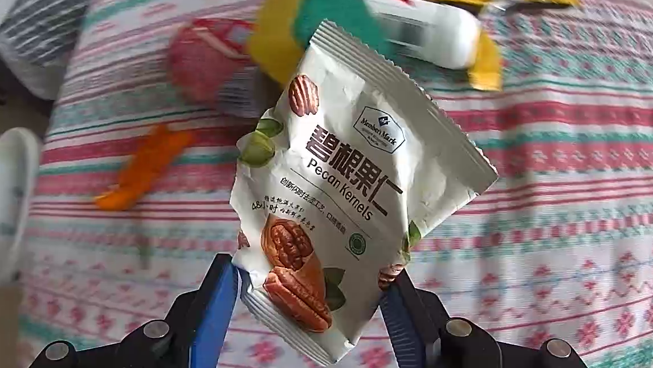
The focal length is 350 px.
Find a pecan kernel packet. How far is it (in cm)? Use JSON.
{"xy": [350, 193], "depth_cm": 11.3}
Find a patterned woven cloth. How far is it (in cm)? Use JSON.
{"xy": [590, 227], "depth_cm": 14.7}
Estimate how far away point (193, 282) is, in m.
0.19
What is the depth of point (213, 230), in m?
0.20
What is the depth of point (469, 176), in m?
0.10
